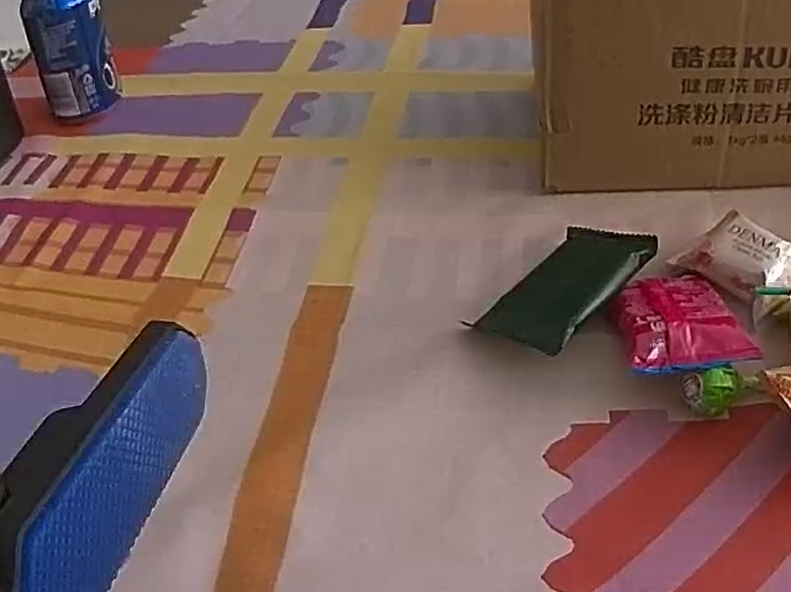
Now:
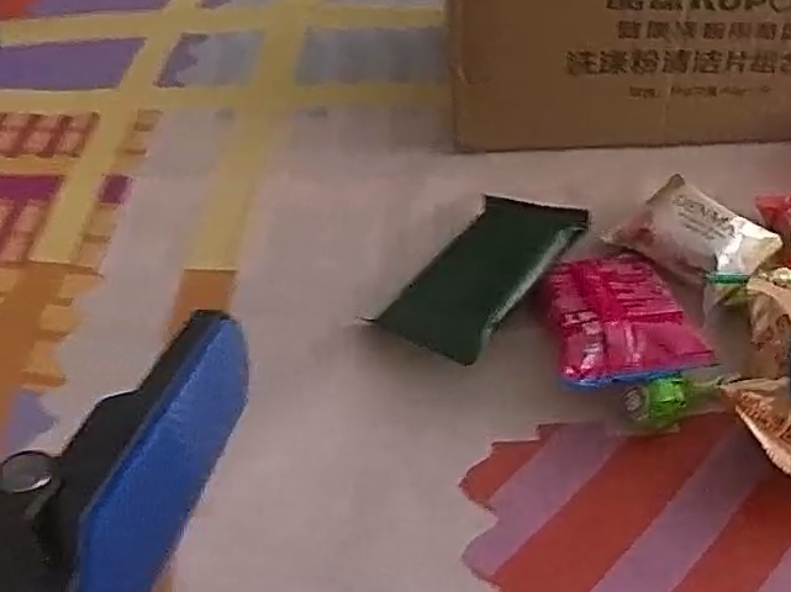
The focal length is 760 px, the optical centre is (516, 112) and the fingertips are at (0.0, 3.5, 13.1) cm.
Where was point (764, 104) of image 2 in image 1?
out of view
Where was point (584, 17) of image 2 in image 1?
[652, 76]
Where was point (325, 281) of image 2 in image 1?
[430, 295]
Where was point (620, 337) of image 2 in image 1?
[680, 334]
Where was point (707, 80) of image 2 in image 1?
[759, 130]
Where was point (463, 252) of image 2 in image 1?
[549, 271]
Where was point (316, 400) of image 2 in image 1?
[420, 389]
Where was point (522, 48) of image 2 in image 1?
[598, 102]
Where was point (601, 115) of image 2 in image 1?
[668, 160]
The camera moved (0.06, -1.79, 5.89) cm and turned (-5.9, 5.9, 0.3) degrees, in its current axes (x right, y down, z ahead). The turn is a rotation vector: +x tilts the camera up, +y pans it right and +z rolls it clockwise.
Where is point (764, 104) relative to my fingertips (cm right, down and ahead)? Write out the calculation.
Same point in image 1: out of view, so can't triangulate
Depth by eye: about 36.5 cm
Right of the camera: about 12.4 cm
Down from the camera: about -0.4 cm
From the fingertips = (right, down, depth) - fingertips = (12.4, -0.4, 36.5) - (0.0, 3.5, 13.1) = (12.4, -3.9, 23.4) cm
Between the fingers? no
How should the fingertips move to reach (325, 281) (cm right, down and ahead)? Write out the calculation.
Same point in image 1: (430, 295)
Lens distortion: small
Without the rotation = (430, 295) rotated by (5.9, -5.9, -0.3) degrees = (353, 217)
Disparity in y = 217 - 281 = -64 px
Pixels from centre = 217 - 112 = 105 px
Depth = (focal length * move down - pixels from centre * move ahead) / disparity = (760 * (-1.79) - 105 * 5.89) / (-64) = (-1360.4 - 618.45) / (-64) = -1978.85 / (-64) = 30.9 cm
Right of the camera: about -8.1 cm
Down from the camera: about 7.2 cm
From the fingertips = (right, down, depth) - fingertips = (-8.1, 7.2, 30.9) - (0.0, 3.5, 13.1) = (-8.1, 3.7, 17.8) cm
Between the fingers? no
